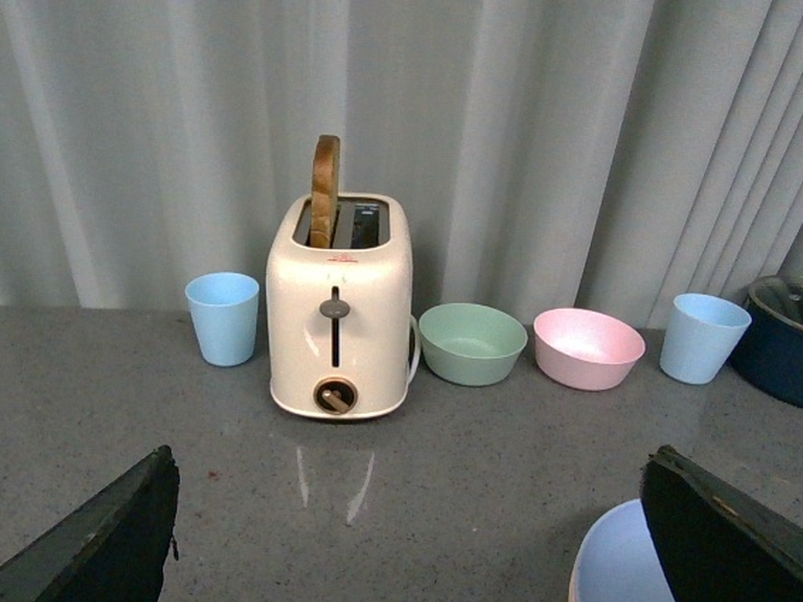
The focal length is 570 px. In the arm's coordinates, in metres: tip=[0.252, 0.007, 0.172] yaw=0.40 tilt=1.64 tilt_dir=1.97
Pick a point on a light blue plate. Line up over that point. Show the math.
Light blue plate: at (605, 577)
Spot straight below the gripper: below the image
Offset right in the image ≈ 0.169 m
Offset up in the image ≈ 0.194 m
Image right, in the arm's axes = (cos(yaw), sin(yaw)) = (cos(0.40), sin(0.40)) = (0.921, 0.389)
Image up, in the arm's axes = (-sin(yaw), cos(yaw)) = (-0.389, 0.921)
Move = offset right × image right + offset up × image up = 0.169 × (0.921, 0.389) + 0.194 × (-0.389, 0.921) = (0.080, 0.244) m
Goal = tip + move = (0.252, 0.007) + (0.080, 0.244) = (0.332, 0.251) m
Distance to move = √(0.080² + 0.244²) = 0.257 m
Lined up before the move (within 0.02 m)? 0.257 ≥ 0.02, so no
